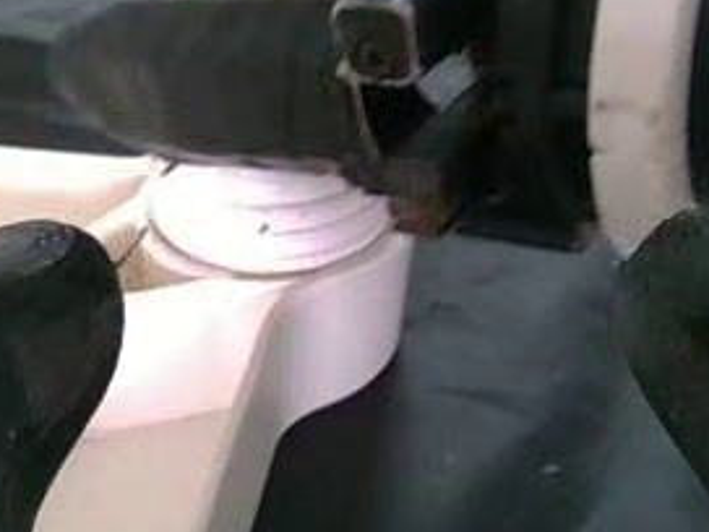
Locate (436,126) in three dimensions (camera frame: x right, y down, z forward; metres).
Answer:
(0.011, -0.019, 0.140)

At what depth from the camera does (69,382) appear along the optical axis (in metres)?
0.089

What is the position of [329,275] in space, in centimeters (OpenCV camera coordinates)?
(-0.6, 0.2, 22.9)

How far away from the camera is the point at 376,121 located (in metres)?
0.142

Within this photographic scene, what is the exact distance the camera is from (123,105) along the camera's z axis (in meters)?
0.179

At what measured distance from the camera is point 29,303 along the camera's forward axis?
0.080 metres

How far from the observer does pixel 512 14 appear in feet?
0.428

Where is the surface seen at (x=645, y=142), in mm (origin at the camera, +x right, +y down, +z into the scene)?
(34, -15, 125)

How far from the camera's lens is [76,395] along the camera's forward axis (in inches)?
3.65

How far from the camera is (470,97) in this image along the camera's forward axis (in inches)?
5.50

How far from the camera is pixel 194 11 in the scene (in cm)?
16.4

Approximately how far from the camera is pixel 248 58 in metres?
0.155
